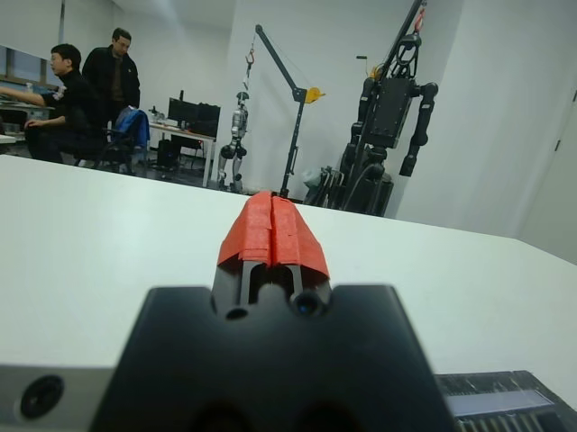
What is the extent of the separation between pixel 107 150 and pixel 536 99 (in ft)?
12.09

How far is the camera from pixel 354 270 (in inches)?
15.43

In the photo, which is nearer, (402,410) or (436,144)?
(402,410)

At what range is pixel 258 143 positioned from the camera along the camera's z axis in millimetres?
2899

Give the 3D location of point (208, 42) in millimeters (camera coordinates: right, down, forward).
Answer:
(-977, -2875, 4223)

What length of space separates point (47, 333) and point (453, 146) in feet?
9.22

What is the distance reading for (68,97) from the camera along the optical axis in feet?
7.12

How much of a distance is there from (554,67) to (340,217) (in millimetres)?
2900

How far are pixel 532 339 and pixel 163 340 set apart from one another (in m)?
0.41

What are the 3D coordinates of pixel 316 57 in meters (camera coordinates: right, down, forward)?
(0.455, -1.694, 2.704)

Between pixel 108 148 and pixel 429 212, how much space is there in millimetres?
2944

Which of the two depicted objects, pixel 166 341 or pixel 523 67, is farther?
pixel 523 67

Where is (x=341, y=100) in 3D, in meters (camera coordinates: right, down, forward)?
(0.720, -1.300, 2.790)

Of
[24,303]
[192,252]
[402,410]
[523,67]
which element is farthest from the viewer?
[523,67]

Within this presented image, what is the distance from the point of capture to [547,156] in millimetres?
2281

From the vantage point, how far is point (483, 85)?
2153 millimetres

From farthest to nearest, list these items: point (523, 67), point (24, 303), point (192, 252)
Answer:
1. point (523, 67)
2. point (192, 252)
3. point (24, 303)

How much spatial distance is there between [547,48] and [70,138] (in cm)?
394.1

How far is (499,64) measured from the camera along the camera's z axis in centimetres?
210.7

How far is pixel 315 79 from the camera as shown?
276.0 centimetres

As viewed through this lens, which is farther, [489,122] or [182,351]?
[489,122]

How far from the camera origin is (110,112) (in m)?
2.58

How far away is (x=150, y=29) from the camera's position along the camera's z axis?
419.1 centimetres
